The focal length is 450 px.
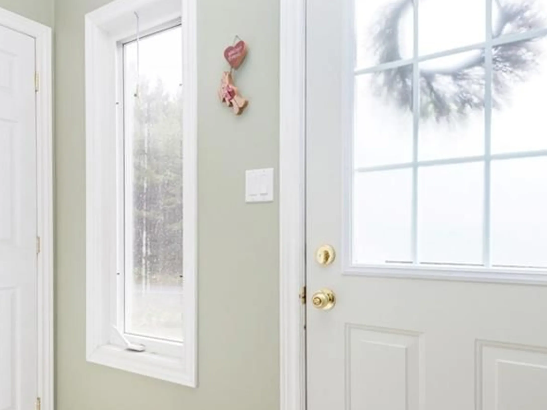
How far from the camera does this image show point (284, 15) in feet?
5.04

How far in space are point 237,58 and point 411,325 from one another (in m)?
1.05

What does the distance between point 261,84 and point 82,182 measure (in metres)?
1.04

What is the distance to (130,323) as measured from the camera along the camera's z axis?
2.08 meters

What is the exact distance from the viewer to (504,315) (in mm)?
1197

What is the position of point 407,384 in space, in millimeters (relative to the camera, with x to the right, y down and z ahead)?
(381, 520, 1305)

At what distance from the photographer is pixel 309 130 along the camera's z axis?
1493 millimetres

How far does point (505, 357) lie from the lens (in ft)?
3.91

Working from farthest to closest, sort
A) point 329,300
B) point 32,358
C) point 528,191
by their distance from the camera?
1. point 32,358
2. point 329,300
3. point 528,191

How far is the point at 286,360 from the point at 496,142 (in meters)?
0.89

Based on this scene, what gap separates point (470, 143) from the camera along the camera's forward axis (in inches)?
50.2

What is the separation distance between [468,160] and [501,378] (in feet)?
1.88

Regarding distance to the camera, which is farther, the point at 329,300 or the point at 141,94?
the point at 141,94

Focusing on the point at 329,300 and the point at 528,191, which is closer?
the point at 528,191

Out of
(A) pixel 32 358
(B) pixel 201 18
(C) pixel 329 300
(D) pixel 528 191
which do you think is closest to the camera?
(D) pixel 528 191

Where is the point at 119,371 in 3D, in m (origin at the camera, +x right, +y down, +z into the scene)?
(-0.69, 0.74, 1.92)

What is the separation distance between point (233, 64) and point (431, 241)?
90 cm

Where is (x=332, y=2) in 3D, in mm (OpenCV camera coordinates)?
(174, -619, 1480)

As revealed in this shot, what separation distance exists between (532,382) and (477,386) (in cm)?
13

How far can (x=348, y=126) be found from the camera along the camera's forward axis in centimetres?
143

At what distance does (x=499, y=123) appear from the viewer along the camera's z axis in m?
1.24

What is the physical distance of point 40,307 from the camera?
211 centimetres
